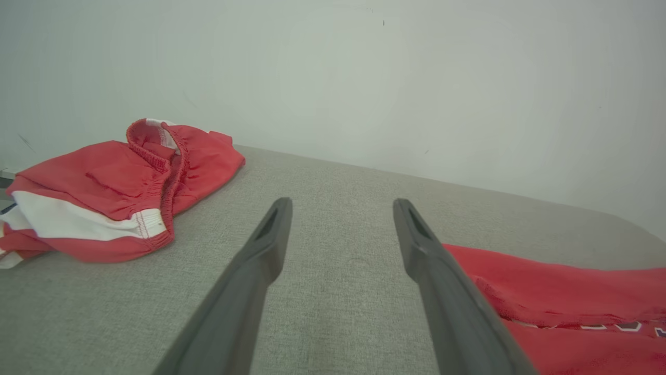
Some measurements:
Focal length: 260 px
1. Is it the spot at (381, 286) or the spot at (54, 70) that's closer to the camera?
spot at (381, 286)
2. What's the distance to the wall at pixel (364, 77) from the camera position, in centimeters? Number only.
55.6
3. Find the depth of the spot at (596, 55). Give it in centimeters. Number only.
53.2
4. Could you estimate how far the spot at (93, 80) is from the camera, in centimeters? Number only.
55.6
